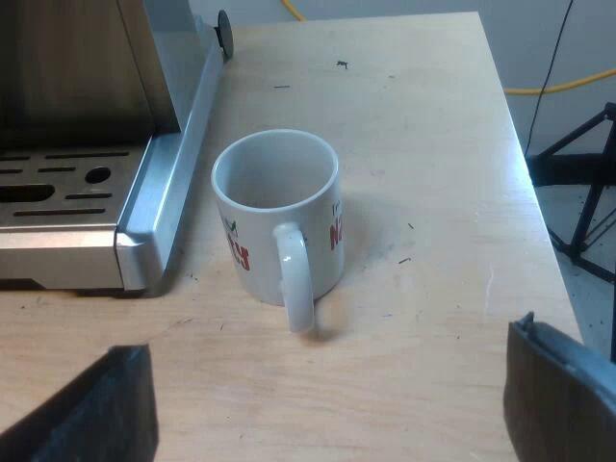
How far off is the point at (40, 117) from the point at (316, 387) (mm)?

approx. 311 millimetres

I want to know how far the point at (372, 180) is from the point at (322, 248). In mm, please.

approx. 139 millimetres

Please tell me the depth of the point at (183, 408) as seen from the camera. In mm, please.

approx. 366 millimetres

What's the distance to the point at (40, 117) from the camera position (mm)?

approx. 476 millimetres

